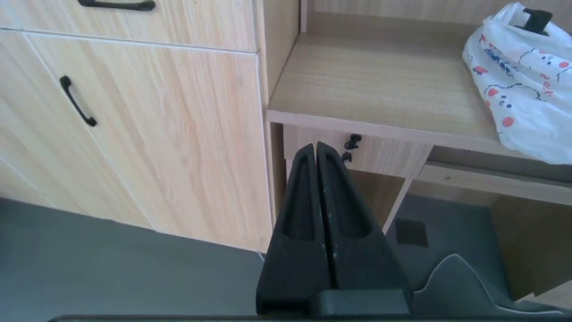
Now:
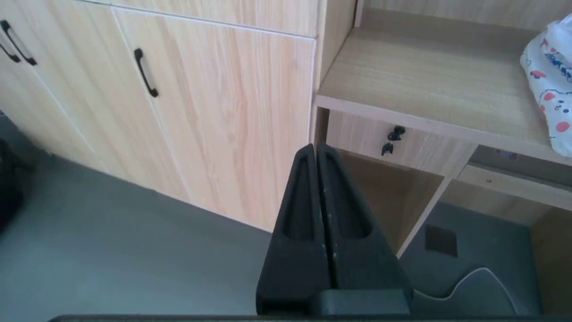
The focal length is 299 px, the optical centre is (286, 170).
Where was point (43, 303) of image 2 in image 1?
out of view
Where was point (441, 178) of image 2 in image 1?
[403, 179]
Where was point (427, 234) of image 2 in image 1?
[398, 229]
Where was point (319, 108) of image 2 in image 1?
[272, 123]
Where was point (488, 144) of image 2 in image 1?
[442, 144]
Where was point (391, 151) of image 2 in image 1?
[350, 159]
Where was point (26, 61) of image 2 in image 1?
out of view
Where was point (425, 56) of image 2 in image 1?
[374, 58]
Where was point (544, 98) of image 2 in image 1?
[488, 94]
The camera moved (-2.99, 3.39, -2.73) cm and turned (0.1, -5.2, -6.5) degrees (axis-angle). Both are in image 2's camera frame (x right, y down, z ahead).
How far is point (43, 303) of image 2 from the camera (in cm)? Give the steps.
In image 1: out of view, so can't triangulate
Depth by eye ≈ 88.7 cm
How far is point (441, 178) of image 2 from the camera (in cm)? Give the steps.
In image 1: (403, 179)
Lens distortion: small
Without the rotation = (403, 179) rotated by (-0.1, 5.2, 6.5) degrees = (434, 195)
Parallax in y = 195 - 178 = 17 px
Pixels from centre = 195 - 170 = 25 px
Depth = (focal length × move down - pixels from centre × move ahead) / parallax = (299 × 3.39 - 25 × (-2.73)) / 17 = (1013.61 - (-68.25)) / 17 = 1081.86 / 17 = 63.6 cm
